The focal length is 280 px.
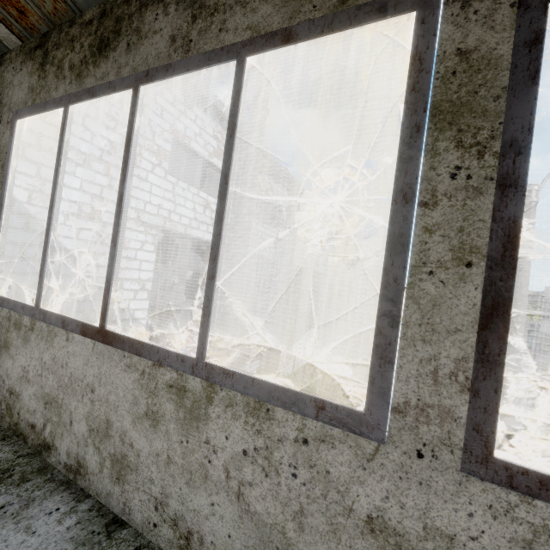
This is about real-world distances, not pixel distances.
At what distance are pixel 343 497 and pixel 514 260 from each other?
92 centimetres

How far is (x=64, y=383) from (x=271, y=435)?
1385mm

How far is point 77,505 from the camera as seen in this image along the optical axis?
141 cm

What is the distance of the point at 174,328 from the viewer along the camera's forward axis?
24.4 metres

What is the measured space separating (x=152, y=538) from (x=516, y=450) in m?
16.5

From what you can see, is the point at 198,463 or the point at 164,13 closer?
the point at 198,463

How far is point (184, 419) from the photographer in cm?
125

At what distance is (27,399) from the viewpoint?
1.82 meters

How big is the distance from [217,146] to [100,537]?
9699mm

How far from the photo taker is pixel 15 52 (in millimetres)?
2273

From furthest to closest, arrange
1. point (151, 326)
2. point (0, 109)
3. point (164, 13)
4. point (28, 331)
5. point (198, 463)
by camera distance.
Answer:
point (151, 326) > point (0, 109) > point (28, 331) > point (164, 13) > point (198, 463)

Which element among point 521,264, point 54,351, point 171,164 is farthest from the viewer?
point 171,164

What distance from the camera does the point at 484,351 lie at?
80 centimetres

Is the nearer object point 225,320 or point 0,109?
point 0,109

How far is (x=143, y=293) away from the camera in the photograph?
7238mm

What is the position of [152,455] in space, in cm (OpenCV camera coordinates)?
(-58, 86, 131)

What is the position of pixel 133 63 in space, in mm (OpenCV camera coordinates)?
(-815, -1221, 1585)

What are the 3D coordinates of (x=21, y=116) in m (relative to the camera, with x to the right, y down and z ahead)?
(-1.97, -1.24, 2.14)

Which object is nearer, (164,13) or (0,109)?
(164,13)

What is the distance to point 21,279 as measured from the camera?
4941 millimetres

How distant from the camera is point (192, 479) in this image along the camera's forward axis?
120 centimetres

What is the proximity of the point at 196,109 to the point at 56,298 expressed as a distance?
250 inches

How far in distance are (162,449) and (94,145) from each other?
656cm
